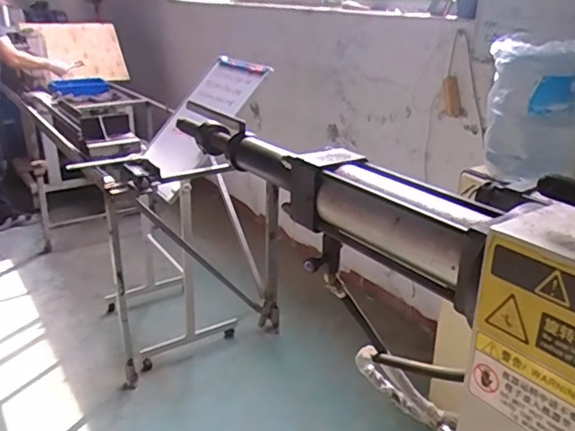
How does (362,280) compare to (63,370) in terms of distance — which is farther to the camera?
(362,280)

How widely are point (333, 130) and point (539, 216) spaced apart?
2.342 meters

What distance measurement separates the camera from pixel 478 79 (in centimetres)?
205.6

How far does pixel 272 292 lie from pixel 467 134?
1.133 m

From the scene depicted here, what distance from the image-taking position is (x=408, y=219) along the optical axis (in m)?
0.654

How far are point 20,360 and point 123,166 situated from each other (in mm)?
999

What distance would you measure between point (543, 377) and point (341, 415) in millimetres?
1653

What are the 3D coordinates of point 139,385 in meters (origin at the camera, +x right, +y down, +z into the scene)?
(-0.594, 0.685, 2.237)

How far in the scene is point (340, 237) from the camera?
82.0 centimetres

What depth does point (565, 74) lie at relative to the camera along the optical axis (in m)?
1.519

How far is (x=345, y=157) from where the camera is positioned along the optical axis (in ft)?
2.672

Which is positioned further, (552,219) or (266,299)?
(266,299)

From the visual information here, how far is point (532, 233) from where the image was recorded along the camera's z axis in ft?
1.564

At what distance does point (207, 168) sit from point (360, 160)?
149.6 cm

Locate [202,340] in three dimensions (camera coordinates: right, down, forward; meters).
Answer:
(-0.377, 0.562, 2.474)

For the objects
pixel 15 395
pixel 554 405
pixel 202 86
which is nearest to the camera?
pixel 554 405

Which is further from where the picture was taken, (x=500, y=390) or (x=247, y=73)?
(x=247, y=73)

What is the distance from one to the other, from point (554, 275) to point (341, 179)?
1.154ft

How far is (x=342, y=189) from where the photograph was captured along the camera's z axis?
760 mm

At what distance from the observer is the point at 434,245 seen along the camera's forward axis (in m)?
0.630

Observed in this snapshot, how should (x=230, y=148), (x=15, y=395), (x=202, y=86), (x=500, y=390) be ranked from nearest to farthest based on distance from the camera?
1. (x=500, y=390)
2. (x=230, y=148)
3. (x=15, y=395)
4. (x=202, y=86)

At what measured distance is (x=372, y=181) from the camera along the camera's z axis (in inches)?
29.96

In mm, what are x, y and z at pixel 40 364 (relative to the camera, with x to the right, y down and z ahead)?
(-1070, 647, 2439)
